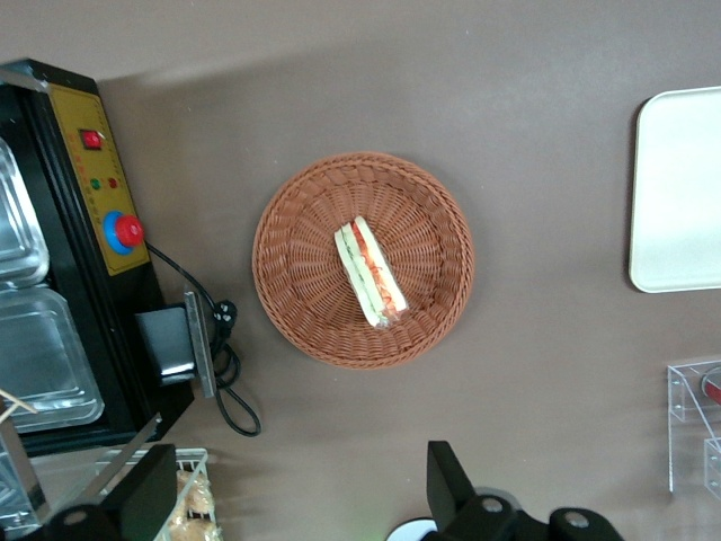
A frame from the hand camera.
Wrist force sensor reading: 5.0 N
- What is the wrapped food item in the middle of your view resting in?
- It is resting in a round brown wicker basket.
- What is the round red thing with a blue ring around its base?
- It is a push button on the machine's yellow panel.
- Report the depth value at the basket at x=305, y=306. Report lengths in cm. Roughly is fine.
- 63 centimeters
- What is the distance between the camera and the spot at x=371, y=272? Report lengths in cm. Roughly is fine.
- 54 centimeters
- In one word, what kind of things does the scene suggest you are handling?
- Food
- what is distance between point x=203, y=318 and the spot at x=371, y=272
Report lengths in cm. Roughly is fine.
- 24 centimeters
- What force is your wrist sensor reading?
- 5.0 N
